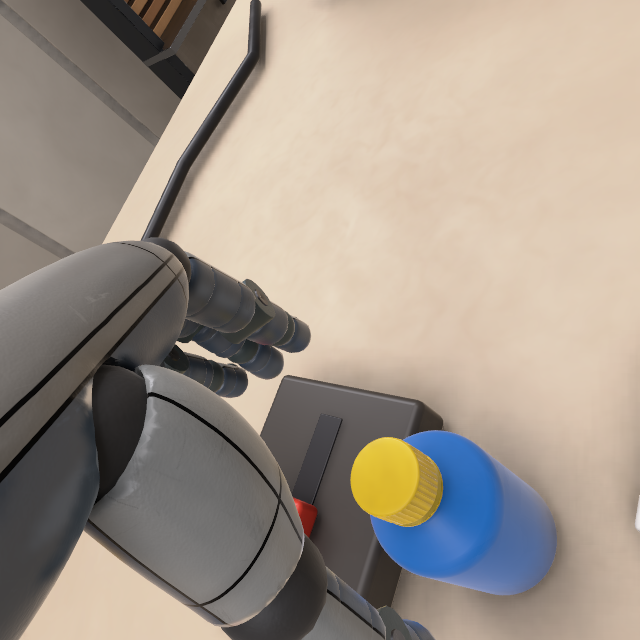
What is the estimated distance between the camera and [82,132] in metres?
2.24

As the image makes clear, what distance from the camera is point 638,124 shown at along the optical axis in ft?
1.24

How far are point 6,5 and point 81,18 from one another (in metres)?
0.28

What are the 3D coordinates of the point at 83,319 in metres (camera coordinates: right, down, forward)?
(-0.038, 0.000, 0.083)

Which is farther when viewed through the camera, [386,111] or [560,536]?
[386,111]

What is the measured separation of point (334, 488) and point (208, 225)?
0.44 meters

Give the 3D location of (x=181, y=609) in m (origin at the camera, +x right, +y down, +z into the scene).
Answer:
(-0.111, 0.233, 0.417)

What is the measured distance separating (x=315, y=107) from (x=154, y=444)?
2.119ft

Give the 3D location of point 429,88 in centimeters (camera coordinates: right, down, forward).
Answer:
(11.4, -24.0, 53.9)

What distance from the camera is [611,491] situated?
284 millimetres

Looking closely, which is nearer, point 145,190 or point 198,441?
point 198,441

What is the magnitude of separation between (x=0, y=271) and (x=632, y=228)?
2.24 metres

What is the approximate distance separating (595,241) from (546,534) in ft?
0.65

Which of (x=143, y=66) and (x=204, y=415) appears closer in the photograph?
(x=204, y=415)

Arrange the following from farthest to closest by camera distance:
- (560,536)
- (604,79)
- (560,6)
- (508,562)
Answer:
(560,6) → (604,79) → (560,536) → (508,562)

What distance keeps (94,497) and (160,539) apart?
0.01 metres

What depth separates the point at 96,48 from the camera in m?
2.26

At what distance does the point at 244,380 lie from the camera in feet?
0.70

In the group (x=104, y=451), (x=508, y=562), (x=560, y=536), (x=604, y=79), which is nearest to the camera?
(x=104, y=451)

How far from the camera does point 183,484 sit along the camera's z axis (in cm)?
7.9

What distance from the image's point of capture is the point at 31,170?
82.61 inches

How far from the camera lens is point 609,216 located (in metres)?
0.36

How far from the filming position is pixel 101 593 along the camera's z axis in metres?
0.48
